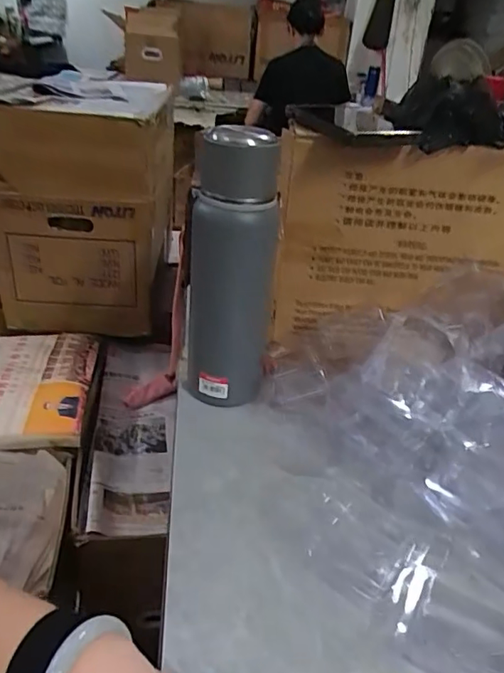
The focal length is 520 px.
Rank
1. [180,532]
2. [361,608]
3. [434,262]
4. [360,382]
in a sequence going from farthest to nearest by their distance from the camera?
[434,262], [360,382], [180,532], [361,608]

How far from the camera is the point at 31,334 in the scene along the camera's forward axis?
1188mm

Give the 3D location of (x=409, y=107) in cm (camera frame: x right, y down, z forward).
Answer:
(16.2, -23.6, 53.4)

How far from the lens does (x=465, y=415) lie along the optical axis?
0.469 meters

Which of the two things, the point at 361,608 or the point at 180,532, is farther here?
the point at 180,532

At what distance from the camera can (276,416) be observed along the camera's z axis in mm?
551

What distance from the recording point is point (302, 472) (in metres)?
0.486

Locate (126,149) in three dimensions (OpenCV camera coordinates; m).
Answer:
(-0.232, -0.348, 0.964)

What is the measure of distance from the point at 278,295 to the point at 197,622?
1.166ft

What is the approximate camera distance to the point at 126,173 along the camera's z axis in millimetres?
992

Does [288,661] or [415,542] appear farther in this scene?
[415,542]

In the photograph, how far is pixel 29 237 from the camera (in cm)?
108.9

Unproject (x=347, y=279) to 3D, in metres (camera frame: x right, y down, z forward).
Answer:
(0.107, -0.063, 0.579)

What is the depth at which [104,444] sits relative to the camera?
1.011 m

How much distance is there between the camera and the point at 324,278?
22.85 inches

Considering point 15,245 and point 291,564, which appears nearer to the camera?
point 291,564

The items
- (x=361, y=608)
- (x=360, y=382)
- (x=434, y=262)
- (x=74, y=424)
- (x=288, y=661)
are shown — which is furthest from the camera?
(x=74, y=424)

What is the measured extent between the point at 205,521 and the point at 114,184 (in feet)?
2.520

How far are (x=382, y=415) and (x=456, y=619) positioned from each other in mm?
175

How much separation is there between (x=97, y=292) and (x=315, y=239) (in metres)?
0.723

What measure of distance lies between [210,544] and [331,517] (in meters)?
0.105

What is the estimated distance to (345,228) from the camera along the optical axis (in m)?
0.549

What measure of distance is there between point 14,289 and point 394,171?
932mm
